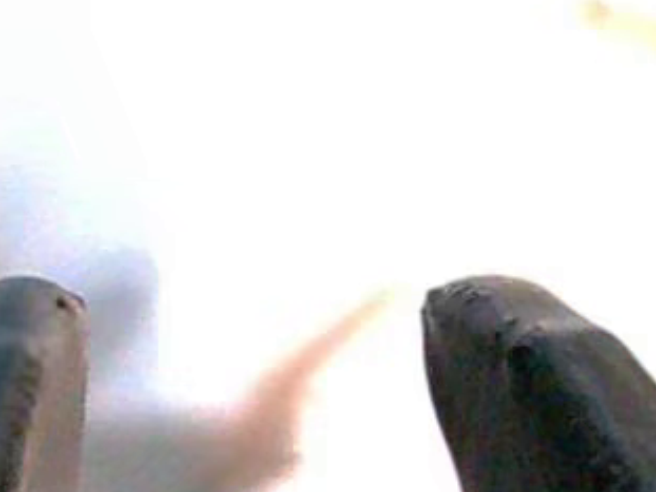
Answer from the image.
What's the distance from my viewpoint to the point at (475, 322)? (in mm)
89 millimeters.
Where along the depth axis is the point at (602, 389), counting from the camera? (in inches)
2.8 inches.
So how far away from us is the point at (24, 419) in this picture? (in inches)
2.6 inches.
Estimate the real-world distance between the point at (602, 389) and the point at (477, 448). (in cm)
2.0 centimeters.
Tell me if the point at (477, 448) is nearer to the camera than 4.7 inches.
Yes.
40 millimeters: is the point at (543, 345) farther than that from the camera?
Yes.
